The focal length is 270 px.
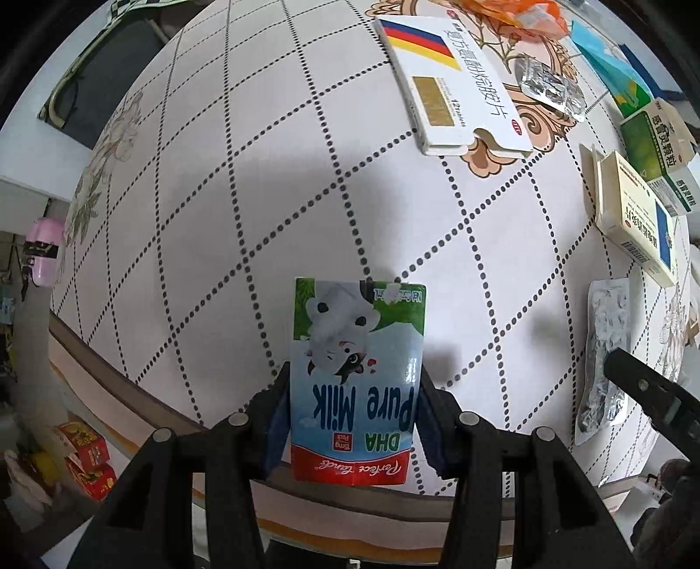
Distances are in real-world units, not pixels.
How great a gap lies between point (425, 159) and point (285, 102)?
118mm

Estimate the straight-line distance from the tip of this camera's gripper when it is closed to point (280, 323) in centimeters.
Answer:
5.8

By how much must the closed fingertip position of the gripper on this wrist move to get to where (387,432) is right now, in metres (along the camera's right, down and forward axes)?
(0.012, 0.015, -0.040)

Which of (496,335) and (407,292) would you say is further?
(496,335)

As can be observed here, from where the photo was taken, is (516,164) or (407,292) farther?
(516,164)

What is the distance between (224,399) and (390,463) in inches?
4.83

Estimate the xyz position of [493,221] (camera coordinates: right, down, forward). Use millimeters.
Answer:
(96, -53, 165)

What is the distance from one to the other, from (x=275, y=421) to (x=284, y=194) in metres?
0.139

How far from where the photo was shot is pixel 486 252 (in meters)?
0.164

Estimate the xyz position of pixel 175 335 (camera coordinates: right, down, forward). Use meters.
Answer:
(-0.128, 0.027, 0.159)

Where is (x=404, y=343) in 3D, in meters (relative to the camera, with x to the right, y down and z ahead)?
(0.017, 0.016, 0.093)

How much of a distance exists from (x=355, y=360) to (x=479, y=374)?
110 mm

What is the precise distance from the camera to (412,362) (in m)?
0.093

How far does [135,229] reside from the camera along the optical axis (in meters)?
0.159

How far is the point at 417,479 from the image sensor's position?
0.153m

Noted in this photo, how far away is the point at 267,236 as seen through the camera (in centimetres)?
16.3

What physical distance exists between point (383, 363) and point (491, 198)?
148 mm

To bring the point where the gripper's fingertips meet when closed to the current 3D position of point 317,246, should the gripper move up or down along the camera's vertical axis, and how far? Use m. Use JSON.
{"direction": "up", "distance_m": 0.066}

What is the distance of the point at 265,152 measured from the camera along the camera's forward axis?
0.538ft

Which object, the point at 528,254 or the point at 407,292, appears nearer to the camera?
the point at 407,292

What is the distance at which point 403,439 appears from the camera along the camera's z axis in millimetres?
91

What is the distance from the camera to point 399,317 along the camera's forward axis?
0.094m

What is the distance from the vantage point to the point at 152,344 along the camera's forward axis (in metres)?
0.158

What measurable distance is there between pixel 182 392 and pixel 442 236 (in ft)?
0.692

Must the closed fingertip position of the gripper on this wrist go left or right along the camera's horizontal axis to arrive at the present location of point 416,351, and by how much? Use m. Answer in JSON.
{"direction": "right", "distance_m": 0.022}
